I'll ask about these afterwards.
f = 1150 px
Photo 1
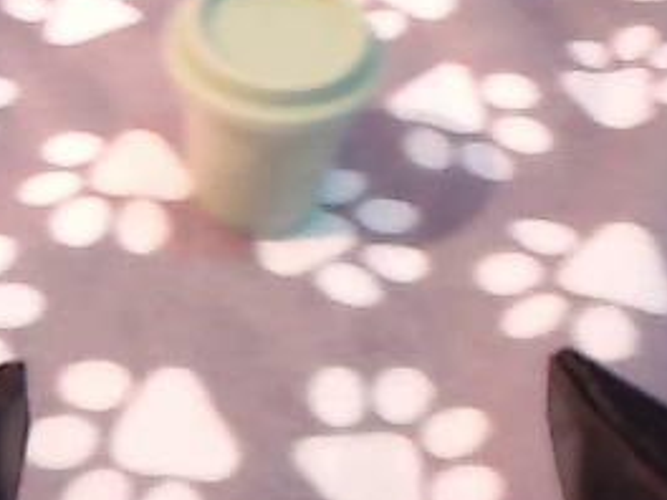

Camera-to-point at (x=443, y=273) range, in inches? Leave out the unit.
8.3
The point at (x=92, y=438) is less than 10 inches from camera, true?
yes
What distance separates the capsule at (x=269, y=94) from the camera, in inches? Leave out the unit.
7.0
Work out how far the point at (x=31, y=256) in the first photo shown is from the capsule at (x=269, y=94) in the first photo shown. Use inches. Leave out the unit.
2.1
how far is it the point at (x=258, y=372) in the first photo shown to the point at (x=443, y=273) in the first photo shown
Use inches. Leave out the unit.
1.6
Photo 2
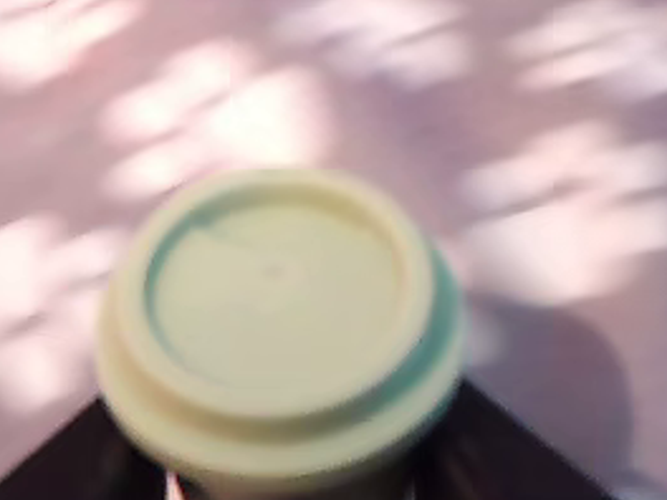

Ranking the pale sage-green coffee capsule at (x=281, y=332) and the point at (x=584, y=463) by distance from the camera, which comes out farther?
point at (x=584, y=463)
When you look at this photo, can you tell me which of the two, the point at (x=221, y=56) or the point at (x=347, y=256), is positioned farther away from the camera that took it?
point at (x=221, y=56)
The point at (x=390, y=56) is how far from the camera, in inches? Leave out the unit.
8.0
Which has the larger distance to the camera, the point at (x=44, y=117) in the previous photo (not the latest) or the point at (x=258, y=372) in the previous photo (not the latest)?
point at (x=44, y=117) in the previous photo (not the latest)
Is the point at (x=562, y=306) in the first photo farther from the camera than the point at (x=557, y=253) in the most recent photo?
yes
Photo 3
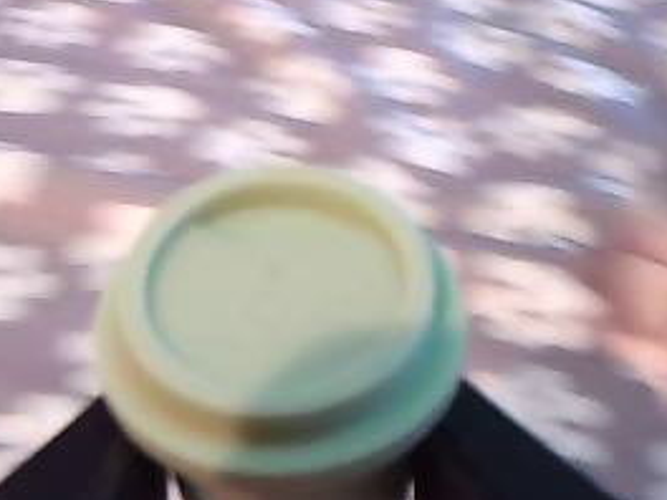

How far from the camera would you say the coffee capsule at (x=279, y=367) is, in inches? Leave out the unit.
3.9
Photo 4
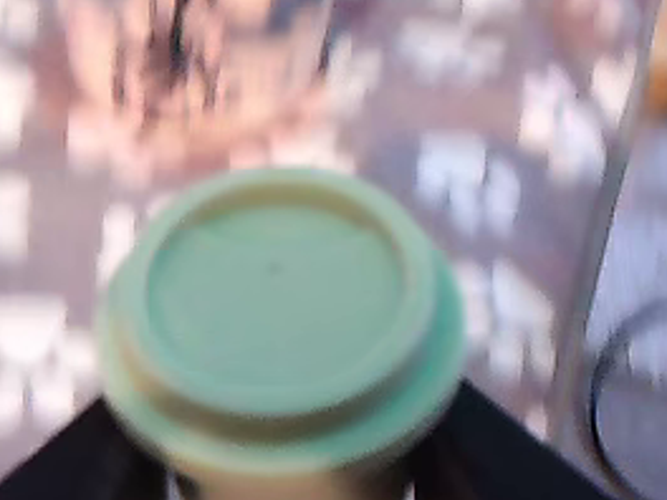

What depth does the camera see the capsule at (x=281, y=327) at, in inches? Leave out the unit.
4.0
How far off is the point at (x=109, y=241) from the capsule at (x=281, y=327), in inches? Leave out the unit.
7.3
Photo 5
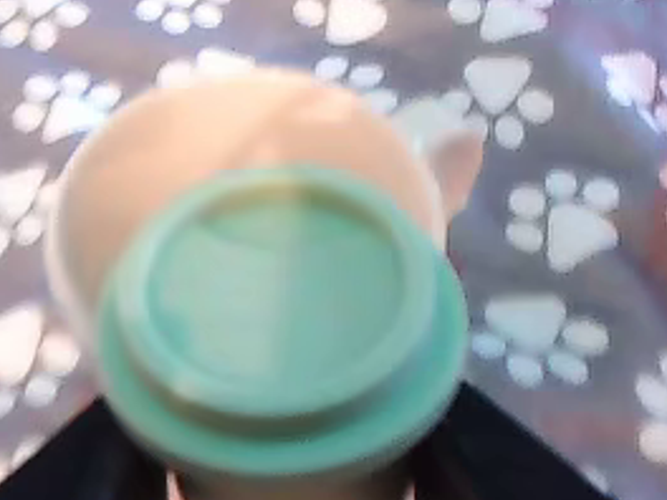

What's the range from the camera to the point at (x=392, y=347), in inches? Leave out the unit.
3.9
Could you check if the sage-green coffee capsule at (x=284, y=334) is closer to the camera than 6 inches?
yes
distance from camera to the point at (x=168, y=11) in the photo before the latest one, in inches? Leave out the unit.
10.6
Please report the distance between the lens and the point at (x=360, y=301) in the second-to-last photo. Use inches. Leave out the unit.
4.1
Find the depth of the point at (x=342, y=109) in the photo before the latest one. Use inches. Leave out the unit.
12.6
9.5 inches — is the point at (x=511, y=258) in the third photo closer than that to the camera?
no
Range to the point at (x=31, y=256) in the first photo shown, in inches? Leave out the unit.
7.9
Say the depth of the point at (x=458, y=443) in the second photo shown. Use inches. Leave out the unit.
4.3
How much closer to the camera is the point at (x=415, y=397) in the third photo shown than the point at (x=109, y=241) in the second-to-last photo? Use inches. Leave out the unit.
7.0
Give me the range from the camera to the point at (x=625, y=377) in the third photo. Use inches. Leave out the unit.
12.7
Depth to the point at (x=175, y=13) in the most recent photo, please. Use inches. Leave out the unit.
14.5
